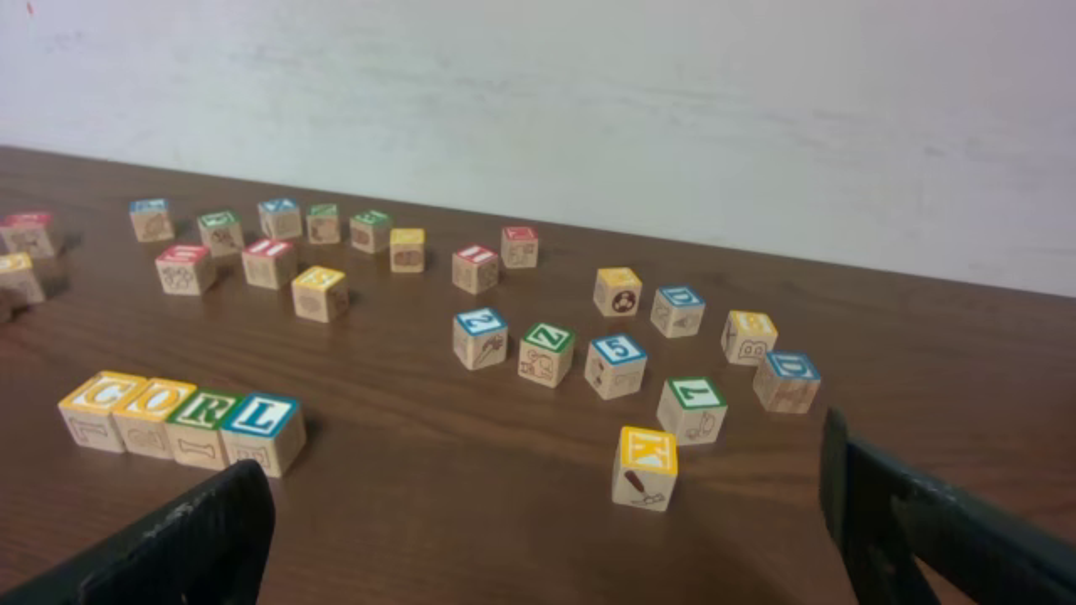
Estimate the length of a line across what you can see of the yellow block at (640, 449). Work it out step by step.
Actual span ≈ 3.0 cm
Opposite edges: (620, 446), (675, 455)
Apparent span = √((675 − 620)² + (455 − 446)²) = 56 px
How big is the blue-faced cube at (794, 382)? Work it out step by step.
Actual span ≈ 4.2 cm
Opposite edges: (754, 382), (819, 382)
Apparent span = 819 − 754 = 65 px
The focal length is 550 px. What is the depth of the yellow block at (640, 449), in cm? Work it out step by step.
Depth = focal length × actual span / apparent span = 550 × 3.0 / 56 = 29.5 cm
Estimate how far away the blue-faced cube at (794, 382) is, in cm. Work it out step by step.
Depth = focal length × actual span / apparent span = 550 × 4.2 / 65 = 35.5 cm
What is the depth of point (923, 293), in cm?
55.5
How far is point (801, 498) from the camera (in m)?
0.314
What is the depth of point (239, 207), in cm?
59.3
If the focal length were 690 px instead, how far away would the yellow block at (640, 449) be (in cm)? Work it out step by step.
Depth = focal length × actual span / apparent span = 690 × 3.0 / 56 = 37.0 cm
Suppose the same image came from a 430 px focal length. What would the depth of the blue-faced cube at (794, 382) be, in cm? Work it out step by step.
Depth = focal length × actual span / apparent span = 430 × 4.2 / 65 = 27.8 cm
